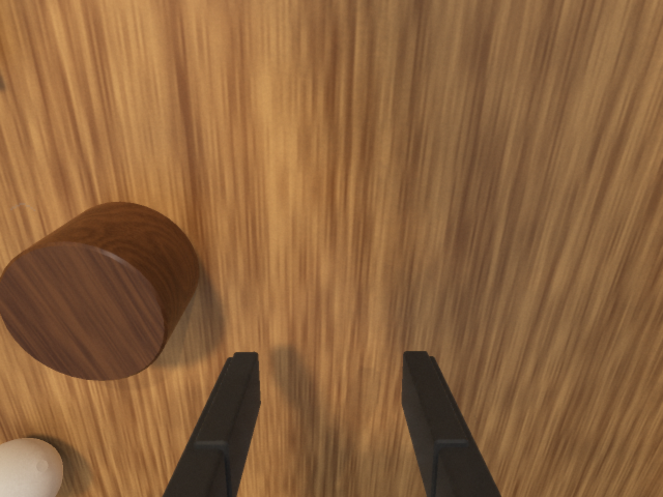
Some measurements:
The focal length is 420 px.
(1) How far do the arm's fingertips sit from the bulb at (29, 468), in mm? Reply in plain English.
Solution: Straight-line range from the fingertips to the bulb at (29, 468): 129 millimeters.
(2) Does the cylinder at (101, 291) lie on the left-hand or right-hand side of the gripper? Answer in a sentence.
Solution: Relative to the end effector, the cylinder at (101, 291) falls on the left.
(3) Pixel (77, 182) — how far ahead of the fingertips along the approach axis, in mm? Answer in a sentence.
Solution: The remaining forward travel before the fingers are even with pixel (77, 182) is 24 millimeters.
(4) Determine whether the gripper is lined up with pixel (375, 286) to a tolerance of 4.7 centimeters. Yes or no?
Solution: yes
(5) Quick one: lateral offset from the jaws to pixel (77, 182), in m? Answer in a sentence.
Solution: To line the gripper up with pixel (77, 182), it needs to move 0.08 meters left.
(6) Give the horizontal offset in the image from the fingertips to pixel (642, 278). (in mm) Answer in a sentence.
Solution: The horizontal offset in the image from the tool tip to pixel (642, 278) is 110 millimeters right.
